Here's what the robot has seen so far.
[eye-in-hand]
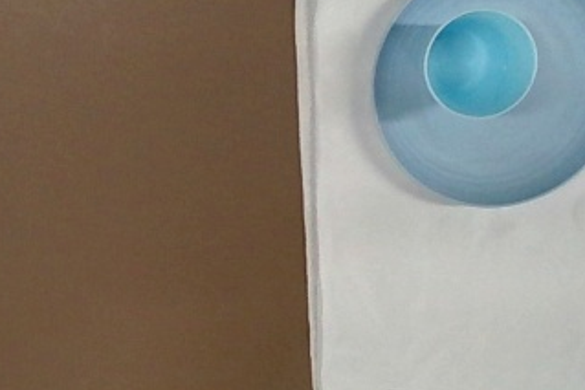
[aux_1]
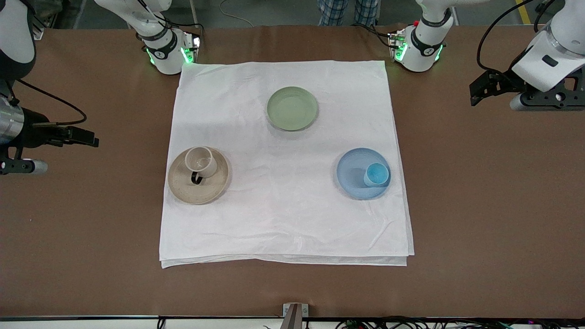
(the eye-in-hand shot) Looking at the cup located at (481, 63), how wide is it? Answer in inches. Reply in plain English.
About 3.5 inches, judging by the image.
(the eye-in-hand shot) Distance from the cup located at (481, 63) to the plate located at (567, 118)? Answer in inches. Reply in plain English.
It comes to 3.4 inches.
